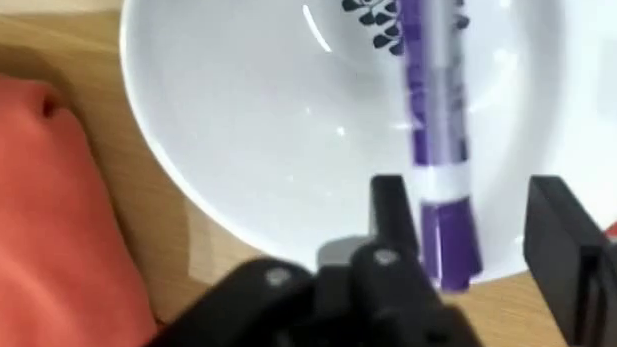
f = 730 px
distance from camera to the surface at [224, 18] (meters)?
0.226

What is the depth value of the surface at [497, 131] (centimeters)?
25.0

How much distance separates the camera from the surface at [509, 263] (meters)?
0.242

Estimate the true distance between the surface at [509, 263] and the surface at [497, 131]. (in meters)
0.045

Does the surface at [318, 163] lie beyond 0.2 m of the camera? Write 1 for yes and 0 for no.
1

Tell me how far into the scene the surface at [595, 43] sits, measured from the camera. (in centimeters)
20.9

